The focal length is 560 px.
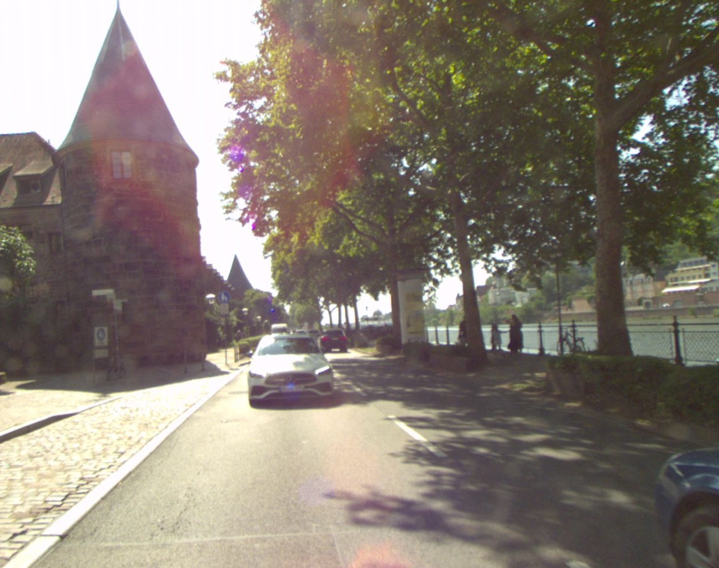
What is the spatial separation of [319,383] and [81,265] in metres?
20.9

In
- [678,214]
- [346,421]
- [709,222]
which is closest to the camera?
[346,421]

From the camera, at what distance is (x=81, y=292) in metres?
27.7

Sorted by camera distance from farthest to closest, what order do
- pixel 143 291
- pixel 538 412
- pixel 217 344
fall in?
pixel 217 344
pixel 143 291
pixel 538 412

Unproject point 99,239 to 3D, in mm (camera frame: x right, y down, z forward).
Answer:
(-13326, -2289, 27277)

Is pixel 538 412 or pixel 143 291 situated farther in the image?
pixel 143 291

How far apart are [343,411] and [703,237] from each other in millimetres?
16480

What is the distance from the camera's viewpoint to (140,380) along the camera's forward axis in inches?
796

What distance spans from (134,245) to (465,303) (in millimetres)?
16935

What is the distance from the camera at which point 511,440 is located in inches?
312

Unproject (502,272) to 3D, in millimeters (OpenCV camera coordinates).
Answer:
(7754, -483, 33220)

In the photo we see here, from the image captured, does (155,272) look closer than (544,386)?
No

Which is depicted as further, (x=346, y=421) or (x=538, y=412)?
(x=538, y=412)

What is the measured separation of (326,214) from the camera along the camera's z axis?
35.8m

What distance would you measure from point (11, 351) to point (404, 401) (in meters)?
24.7

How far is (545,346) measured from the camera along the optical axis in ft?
73.1

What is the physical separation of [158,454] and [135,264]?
2225cm

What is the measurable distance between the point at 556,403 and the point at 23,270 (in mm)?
18193

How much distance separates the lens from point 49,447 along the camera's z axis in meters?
7.73

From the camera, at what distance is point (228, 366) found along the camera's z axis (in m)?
26.6

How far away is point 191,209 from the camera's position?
3054cm

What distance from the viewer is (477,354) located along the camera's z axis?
65.3 feet

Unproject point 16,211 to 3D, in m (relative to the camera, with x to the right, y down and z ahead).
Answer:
(-19.37, -4.14, 29.62)
